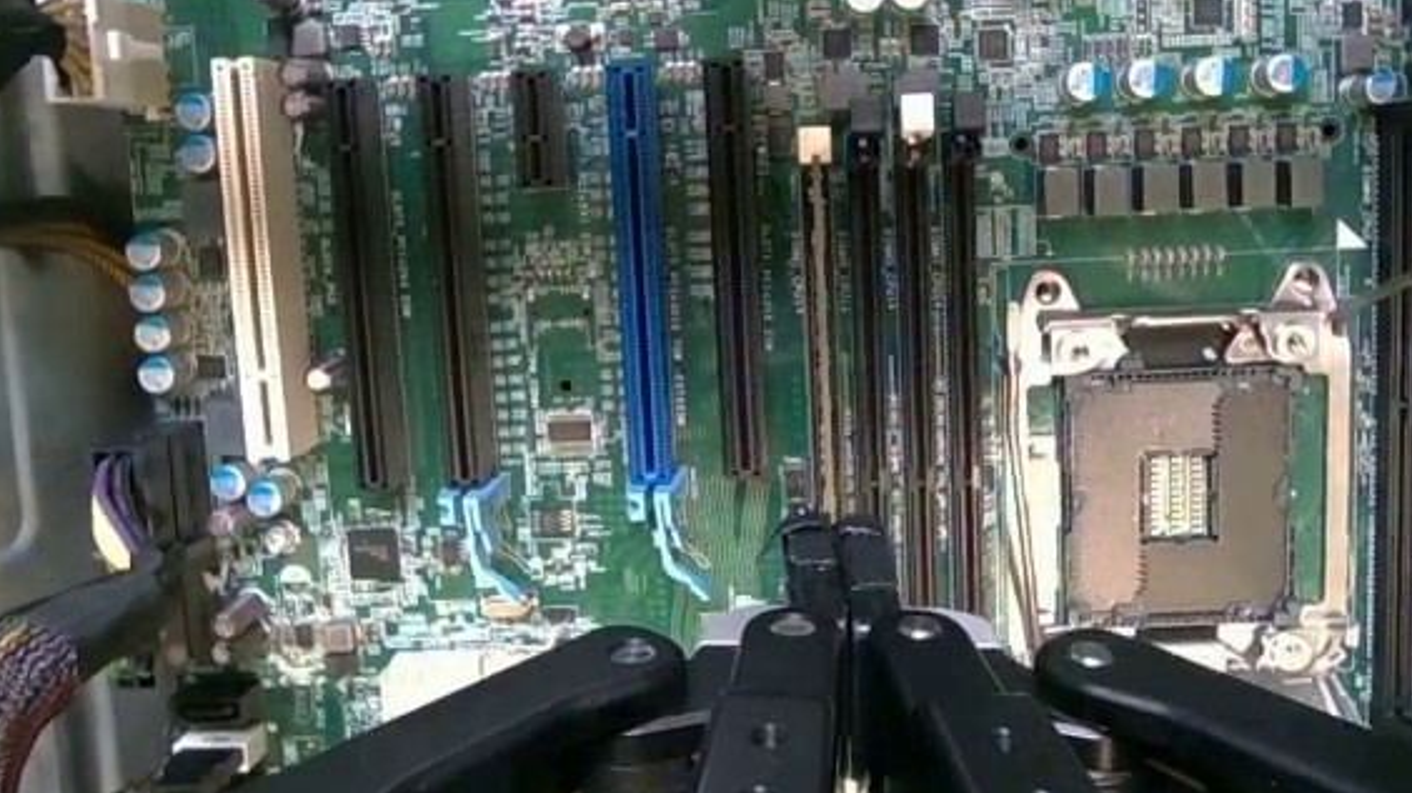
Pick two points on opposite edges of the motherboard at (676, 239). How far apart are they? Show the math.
Actual size ≈ 26.9 cm
Endpoints: (135, 262), (1376, 210)
Apparent size = √((1376 − 135)² + (262 − 210)²) = 1242 px
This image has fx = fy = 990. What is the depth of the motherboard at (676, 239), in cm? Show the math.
Depth = focal length × actual size ÷ apparent size = 990 × 26.9 ÷ 1242 = 21.4 cm
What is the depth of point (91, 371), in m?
0.211
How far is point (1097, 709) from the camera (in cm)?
9.7
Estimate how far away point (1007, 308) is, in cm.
21.5
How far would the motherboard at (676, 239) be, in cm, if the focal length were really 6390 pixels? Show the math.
Depth = focal length × actual size ÷ apparent size = 6390 × 26.9 ÷ 1242 = 138.4 cm
